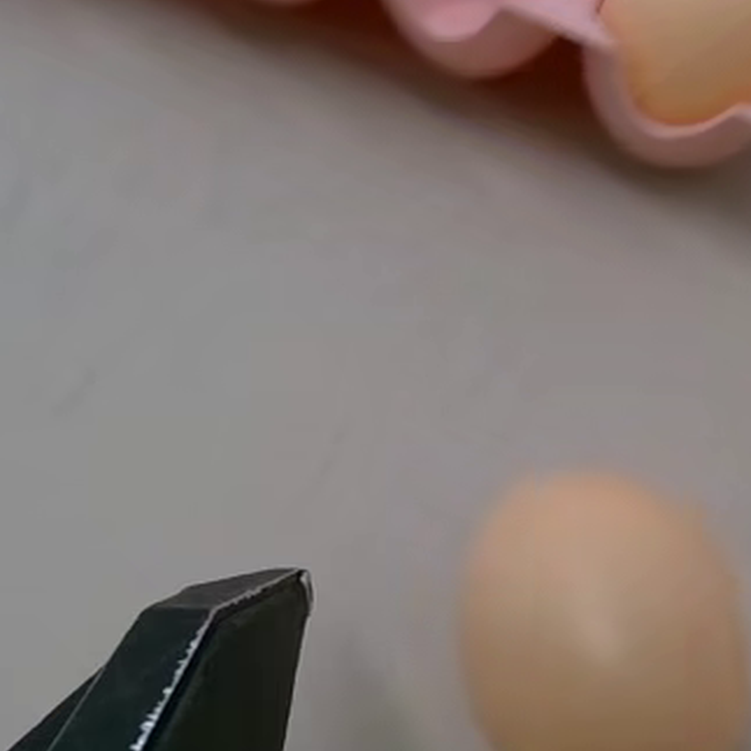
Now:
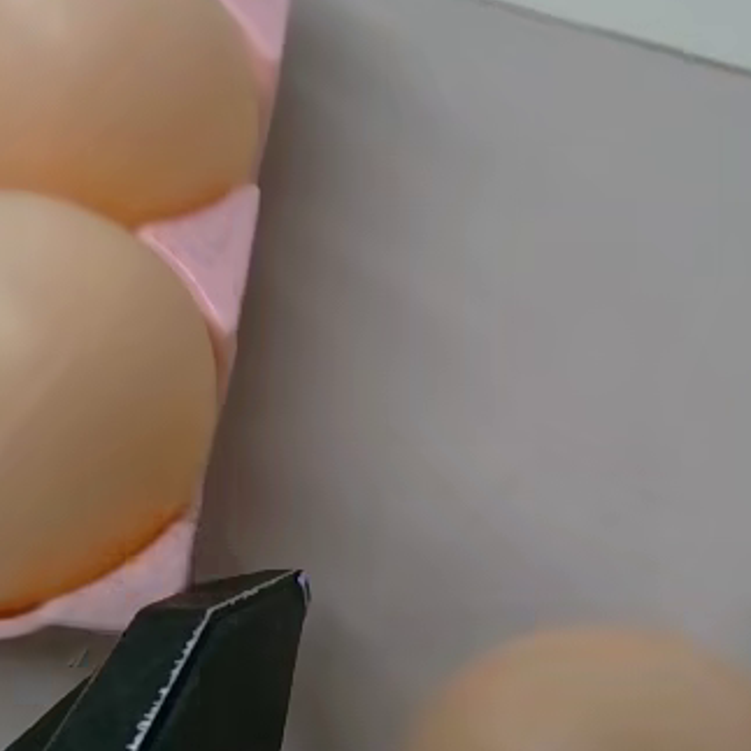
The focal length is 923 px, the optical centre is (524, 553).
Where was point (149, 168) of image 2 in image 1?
out of view
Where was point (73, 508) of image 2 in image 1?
[727, 72]
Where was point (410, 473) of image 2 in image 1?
out of view
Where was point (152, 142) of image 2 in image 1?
out of view
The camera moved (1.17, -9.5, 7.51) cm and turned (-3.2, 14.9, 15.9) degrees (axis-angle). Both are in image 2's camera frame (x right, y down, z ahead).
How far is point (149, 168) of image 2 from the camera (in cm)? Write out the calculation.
Same point in image 1: out of view, so can't triangulate
Depth by eye ~ 10.8 cm
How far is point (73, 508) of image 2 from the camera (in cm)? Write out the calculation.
Same point in image 1: (727, 72)
Lens distortion: small
With the camera's turn undone = (727, 72) rotated by (3.2, -14.9, -15.9) degrees = (339, 2)
Parallax in y = 2 - 508 = -506 px
Pixels from centre = 2 - 553 = -551 px
Depth = (focal length * move down - pixels from centre * move ahead) / parallax = (923 * (-9.5) - (-551) * 7.51) / (-506) = (-8768.5 - (-4138.01)) / (-506) = -4630.49 / (-506) = 9.2 cm
